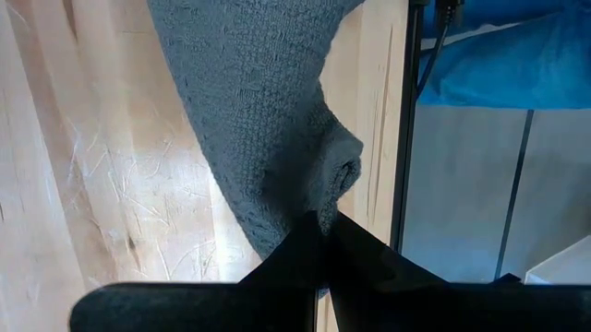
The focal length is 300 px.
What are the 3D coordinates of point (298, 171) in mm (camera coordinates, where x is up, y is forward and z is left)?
(-1, 118, 0)

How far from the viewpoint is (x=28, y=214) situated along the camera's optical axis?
17.1cm

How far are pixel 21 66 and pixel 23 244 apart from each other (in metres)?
0.101

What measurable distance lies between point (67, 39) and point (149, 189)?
0.096m

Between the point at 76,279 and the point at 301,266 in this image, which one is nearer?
the point at 301,266

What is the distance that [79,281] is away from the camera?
0.192 meters

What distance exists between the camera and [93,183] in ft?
0.599

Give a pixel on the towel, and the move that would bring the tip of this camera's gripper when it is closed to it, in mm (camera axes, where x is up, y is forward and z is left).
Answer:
[322,207], offset (6, -12, 2)

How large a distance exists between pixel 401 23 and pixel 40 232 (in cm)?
30.7

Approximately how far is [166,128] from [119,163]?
36 mm

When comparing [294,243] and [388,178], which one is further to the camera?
[388,178]

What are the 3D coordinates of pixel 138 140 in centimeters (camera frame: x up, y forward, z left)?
(1.8, 18.9, 10.1)

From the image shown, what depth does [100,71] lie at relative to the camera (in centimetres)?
17.0

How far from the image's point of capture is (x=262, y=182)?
0.391ft

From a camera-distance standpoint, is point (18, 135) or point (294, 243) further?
point (18, 135)

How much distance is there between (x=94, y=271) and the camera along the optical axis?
19.5cm

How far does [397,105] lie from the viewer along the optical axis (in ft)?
0.921

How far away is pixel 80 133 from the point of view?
173mm
